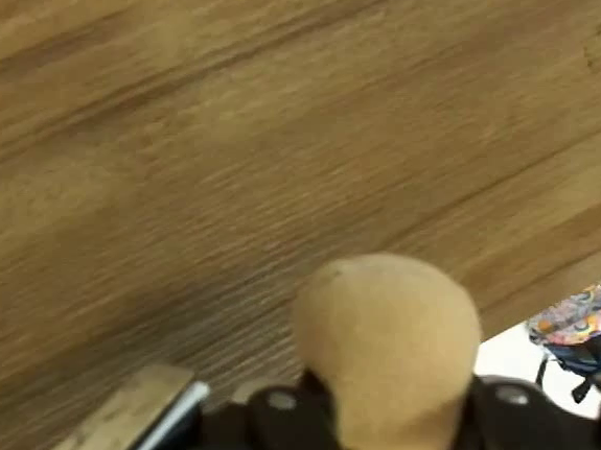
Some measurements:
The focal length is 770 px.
Between the point at (52,427) and the point at (138,24), which is at greater depth?
The point at (52,427).

Please tell me the depth of the table at (87,169) as seen from the camera.
19.1 cm.

which is nearer, the point at (372,334) or the point at (14,189)
The point at (372,334).

I want to know how far the point at (92,158) is from the camera.
19.0 cm.

What is the distance between the camera and the point at (285,326)?
23.9 cm.

Now find how far the point at (138,24) is from the table at (87,169).
3.8 cm.

How far is the point at (14,189) located from the point at (372,334)?
9.8 cm.

Less than 8 cm from the camera: is that where the point at (225,443) is? Yes or no?
No.

